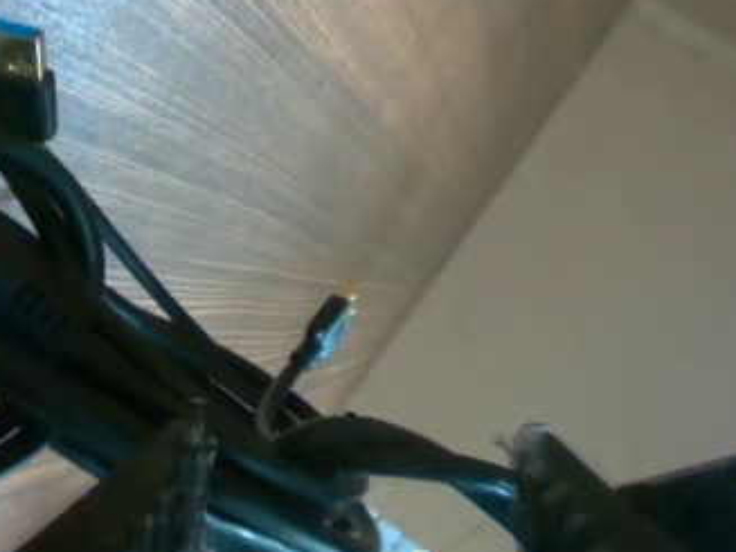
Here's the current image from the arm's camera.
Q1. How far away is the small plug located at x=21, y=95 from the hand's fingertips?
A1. roughly 12.9 cm

